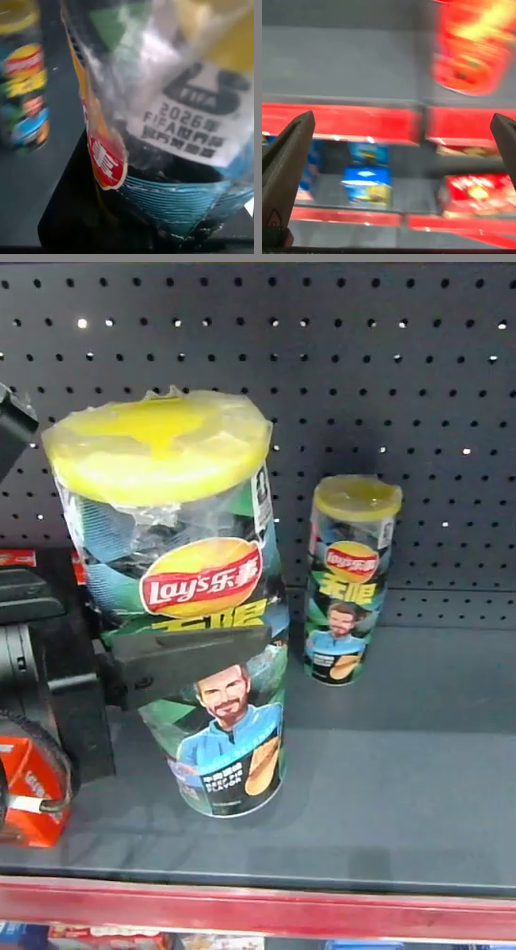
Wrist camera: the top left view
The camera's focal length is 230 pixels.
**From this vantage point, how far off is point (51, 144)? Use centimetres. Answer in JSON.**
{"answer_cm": 37.5}

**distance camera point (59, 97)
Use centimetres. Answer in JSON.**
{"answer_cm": 44.5}

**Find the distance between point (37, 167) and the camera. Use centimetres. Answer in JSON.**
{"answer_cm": 34.2}

